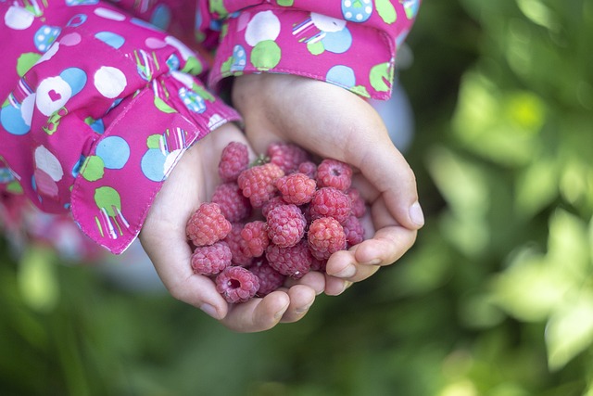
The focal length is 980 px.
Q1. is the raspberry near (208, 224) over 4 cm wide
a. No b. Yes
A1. a

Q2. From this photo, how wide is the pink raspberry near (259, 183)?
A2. 2.0 cm

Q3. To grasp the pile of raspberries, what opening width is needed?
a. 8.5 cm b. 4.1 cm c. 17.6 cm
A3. a

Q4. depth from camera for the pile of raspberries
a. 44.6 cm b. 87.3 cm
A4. a

